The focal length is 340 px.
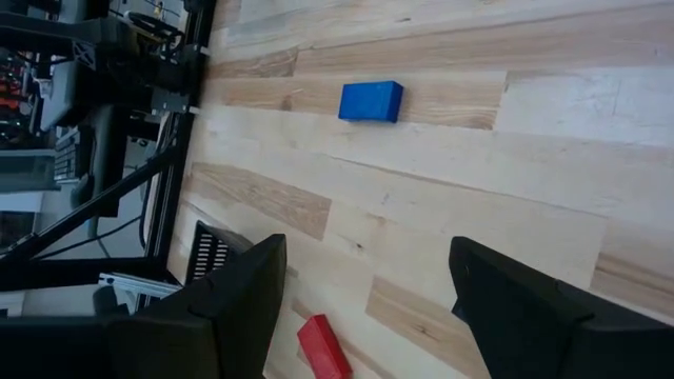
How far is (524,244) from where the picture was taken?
0.228m

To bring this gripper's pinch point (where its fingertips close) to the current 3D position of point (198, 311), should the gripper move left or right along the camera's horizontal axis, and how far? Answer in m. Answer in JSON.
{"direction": "left", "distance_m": 0.035}

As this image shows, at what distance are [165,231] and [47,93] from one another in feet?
2.726

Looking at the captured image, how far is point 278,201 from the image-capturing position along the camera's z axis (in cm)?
42.9

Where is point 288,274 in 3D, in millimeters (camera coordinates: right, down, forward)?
(-58, 96, 401)

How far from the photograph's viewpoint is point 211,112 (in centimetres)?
59.5

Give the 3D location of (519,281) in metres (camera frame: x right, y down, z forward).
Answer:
(0.039, 0.019, 0.073)

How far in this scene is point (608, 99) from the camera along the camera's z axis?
20.5 cm

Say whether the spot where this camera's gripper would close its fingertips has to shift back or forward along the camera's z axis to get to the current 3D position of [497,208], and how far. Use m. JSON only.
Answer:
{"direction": "forward", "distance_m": 0.134}

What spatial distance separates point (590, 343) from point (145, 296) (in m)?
0.768

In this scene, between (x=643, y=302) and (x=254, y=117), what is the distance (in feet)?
1.481

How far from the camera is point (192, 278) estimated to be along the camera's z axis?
47.4 cm

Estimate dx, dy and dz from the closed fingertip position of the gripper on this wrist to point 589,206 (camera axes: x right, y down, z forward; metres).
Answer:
(0.142, -0.009, 0.096)

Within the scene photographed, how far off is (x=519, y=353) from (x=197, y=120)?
0.655 m

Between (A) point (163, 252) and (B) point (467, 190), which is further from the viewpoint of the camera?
(A) point (163, 252)

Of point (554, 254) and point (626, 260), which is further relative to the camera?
point (554, 254)

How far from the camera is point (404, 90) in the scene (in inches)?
12.21

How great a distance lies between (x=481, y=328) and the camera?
0.088 m

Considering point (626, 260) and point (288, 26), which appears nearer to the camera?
point (626, 260)

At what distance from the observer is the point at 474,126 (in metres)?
0.261

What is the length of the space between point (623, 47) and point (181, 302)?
0.872 ft

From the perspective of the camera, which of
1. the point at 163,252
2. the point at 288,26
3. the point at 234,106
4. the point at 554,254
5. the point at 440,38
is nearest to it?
the point at 554,254

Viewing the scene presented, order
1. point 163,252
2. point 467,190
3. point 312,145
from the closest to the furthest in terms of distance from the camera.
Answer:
point 467,190
point 312,145
point 163,252

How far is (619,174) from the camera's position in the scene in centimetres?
19.7

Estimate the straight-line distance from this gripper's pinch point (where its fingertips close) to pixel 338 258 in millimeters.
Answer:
242

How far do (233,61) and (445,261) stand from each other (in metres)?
0.467

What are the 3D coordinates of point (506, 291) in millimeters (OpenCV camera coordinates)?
(38, 22, 76)
